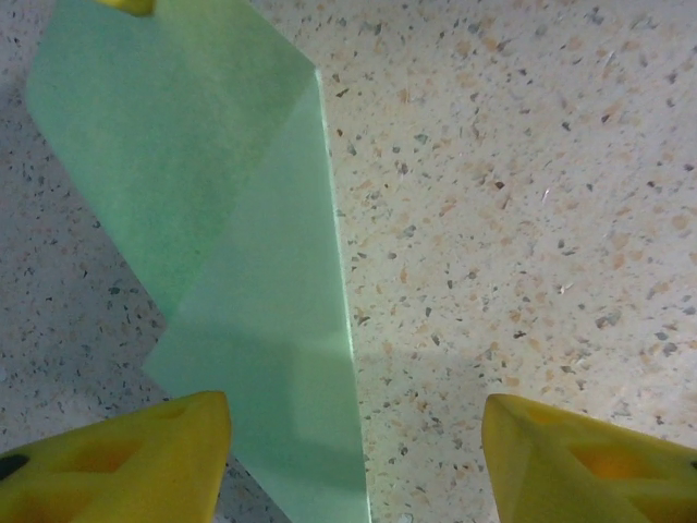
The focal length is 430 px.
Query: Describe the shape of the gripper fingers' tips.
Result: Blunt and tapered
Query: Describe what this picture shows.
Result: A folded sheet of pale green, paper-like material lies on a speckled surface, with yellow gripper fingers at the bottom of the view.
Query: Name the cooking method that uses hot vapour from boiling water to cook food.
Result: Steaming
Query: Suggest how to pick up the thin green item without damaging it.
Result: Pinch an edge gently
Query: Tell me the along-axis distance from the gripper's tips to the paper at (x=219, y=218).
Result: around 6.4 cm
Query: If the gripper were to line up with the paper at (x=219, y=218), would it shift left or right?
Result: left
